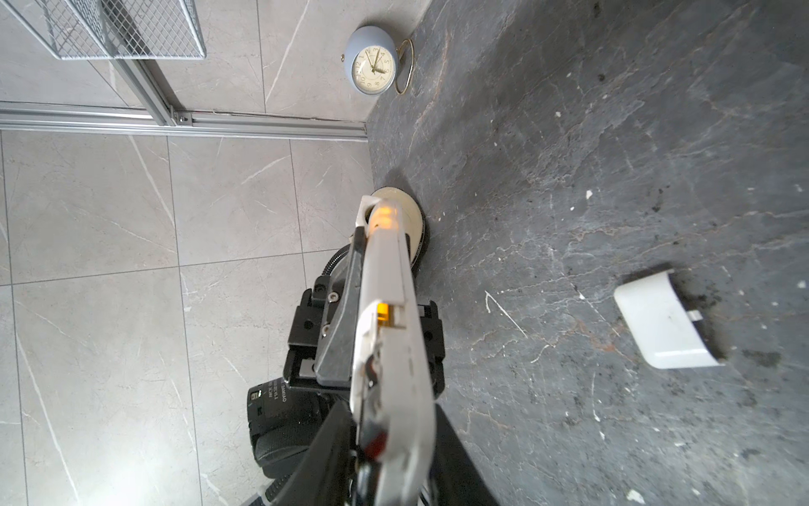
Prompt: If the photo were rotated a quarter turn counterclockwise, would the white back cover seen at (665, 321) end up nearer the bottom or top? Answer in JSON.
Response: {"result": "top"}

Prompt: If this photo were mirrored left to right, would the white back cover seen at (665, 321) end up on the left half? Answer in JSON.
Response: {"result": "yes"}

